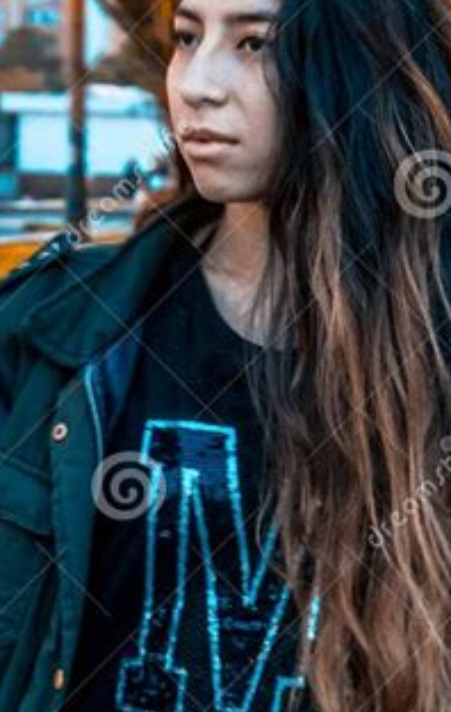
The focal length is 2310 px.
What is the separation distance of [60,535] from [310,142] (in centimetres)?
42

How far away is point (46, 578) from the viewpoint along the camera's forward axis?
2.03m

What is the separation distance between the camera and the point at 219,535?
6.56 feet

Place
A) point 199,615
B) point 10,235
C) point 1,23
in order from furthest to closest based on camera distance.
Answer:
point 1,23 > point 10,235 > point 199,615

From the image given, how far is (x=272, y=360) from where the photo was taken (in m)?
2.05

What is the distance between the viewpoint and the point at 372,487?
2.06m

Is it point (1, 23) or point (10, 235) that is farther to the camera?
point (1, 23)

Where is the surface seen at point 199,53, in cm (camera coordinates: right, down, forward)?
(-2, -27, 206)

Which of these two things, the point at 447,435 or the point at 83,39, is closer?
the point at 447,435

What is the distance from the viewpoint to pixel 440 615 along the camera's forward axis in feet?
6.83

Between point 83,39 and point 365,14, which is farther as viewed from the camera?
point 83,39

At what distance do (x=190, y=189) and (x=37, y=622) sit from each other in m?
0.45

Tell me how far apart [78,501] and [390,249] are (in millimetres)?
379

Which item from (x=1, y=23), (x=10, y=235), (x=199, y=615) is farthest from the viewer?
(x=1, y=23)

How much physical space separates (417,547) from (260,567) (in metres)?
0.15

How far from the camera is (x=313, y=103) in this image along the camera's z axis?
2.06 meters

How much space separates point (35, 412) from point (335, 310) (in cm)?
29

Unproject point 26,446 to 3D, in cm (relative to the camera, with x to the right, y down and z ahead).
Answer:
(-18, 8, 206)

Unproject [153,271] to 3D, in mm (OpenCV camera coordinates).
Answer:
(-66, -78, 2131)

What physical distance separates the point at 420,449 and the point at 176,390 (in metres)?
0.23

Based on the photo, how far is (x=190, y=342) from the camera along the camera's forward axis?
2.10m

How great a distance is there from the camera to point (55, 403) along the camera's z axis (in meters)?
2.07

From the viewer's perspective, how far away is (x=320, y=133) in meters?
2.08
